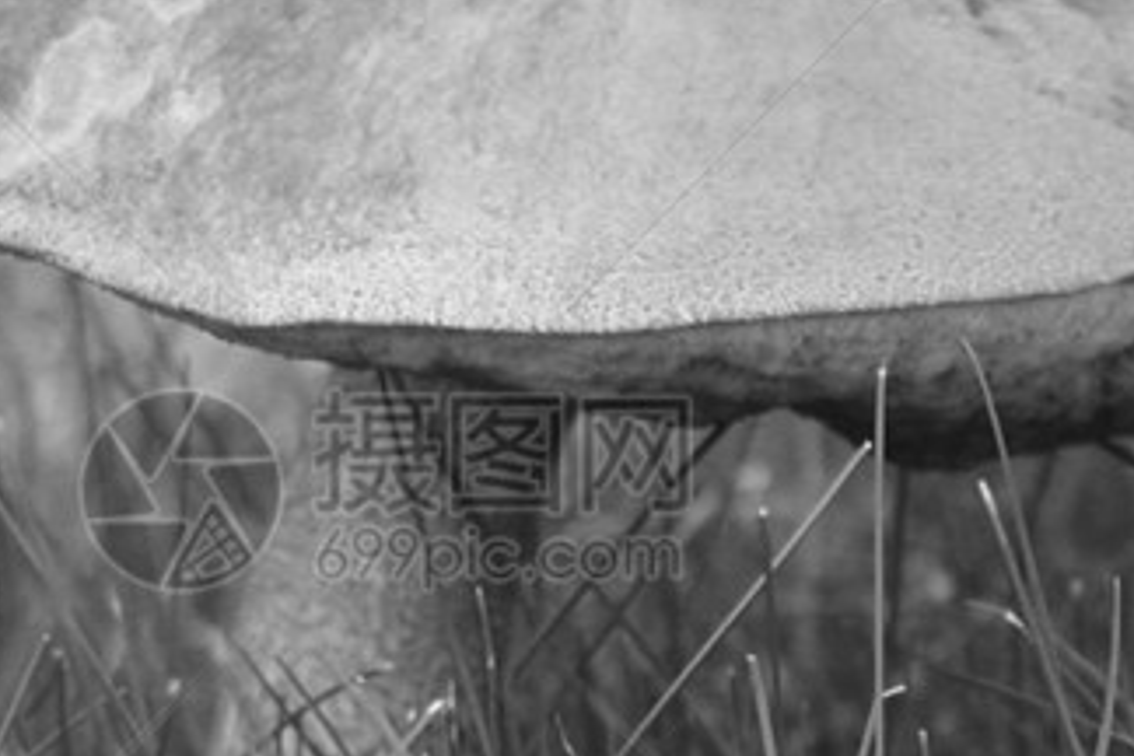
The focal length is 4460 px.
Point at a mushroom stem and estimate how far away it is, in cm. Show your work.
Location: (379, 572)
Endpoints: (341, 740), (421, 386)
Apparent size = sqrt((421 - 341)^2 + (740 - 386)^2) = 363 px
Physical size: about 2.9 cm
Depth = focal length * physical size / apparent size = 4460 * 2.9 / 363 = 35.6 cm
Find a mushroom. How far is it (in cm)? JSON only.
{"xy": [614, 75], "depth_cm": 29.3}
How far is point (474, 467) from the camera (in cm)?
35.2
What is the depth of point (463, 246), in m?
0.288
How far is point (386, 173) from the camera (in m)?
0.291
